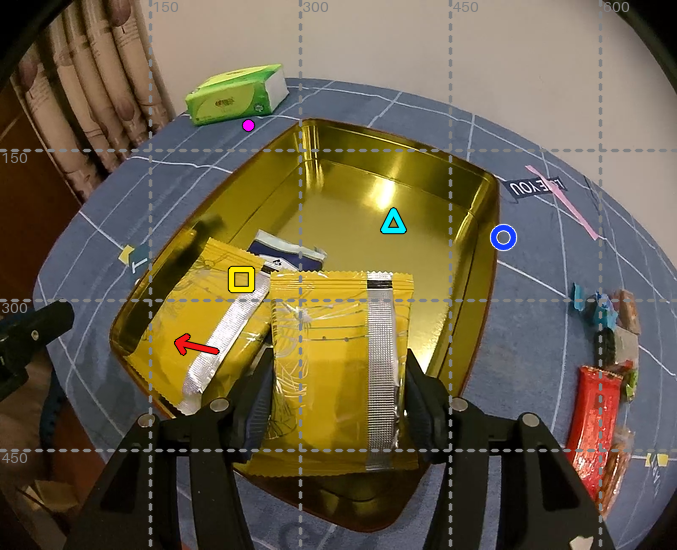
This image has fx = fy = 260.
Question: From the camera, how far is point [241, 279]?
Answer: 0.140 m.

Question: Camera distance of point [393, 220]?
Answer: 0.197 m.

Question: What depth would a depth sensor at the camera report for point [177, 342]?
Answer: 0.116 m.

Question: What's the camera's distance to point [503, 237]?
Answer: 0.192 m.

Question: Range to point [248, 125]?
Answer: 0.284 m.

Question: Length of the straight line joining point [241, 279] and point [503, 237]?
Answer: 0.210 m.

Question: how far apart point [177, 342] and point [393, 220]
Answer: 0.172 m.

